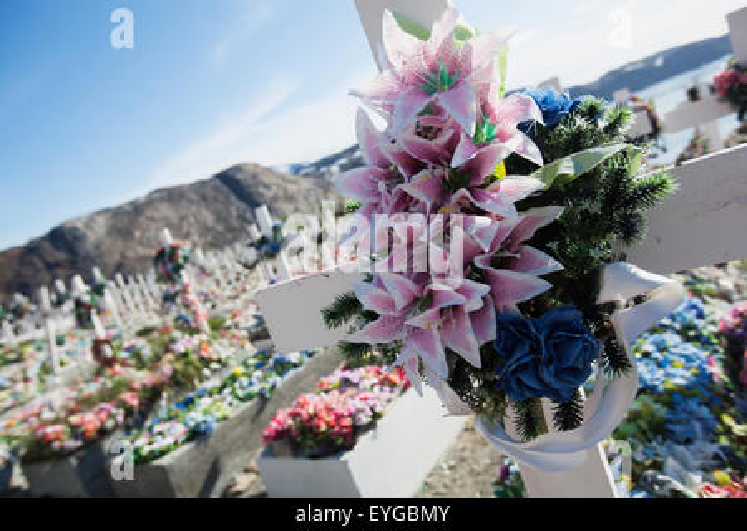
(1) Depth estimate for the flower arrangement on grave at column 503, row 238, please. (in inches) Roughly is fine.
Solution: Approximately 22 in.
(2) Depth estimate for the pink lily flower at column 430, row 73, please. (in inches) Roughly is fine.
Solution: Approximately 22 in.
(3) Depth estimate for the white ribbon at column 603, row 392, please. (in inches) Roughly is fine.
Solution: Approximately 25 in.
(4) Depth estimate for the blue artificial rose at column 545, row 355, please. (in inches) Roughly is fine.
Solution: Approximately 21 in.
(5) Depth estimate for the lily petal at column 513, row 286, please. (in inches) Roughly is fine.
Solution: Approximately 22 in.
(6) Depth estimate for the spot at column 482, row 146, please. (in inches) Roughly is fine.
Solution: Approximately 22 in.
